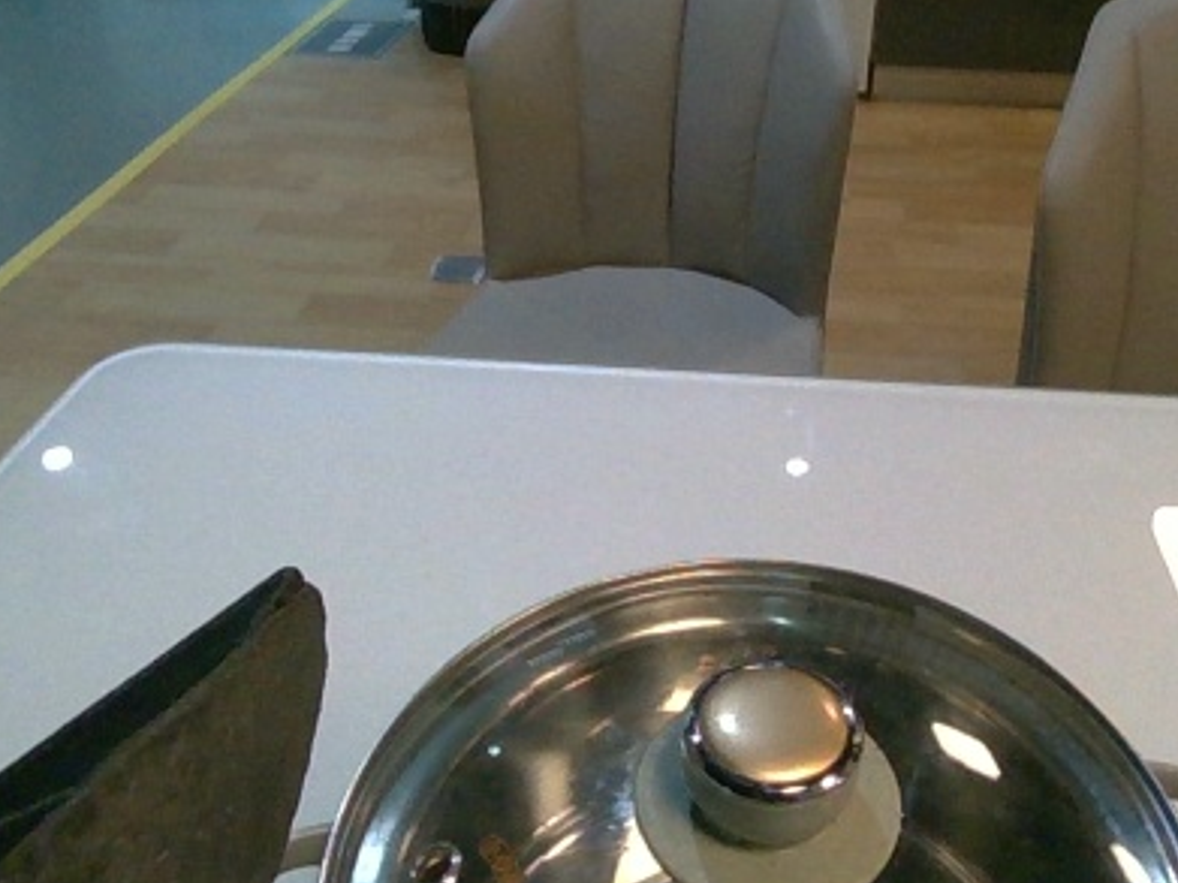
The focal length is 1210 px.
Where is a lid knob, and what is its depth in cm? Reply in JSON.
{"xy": [772, 736], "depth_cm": 29.8}
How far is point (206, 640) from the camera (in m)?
0.088
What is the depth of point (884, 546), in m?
0.689
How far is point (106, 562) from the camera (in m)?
0.654
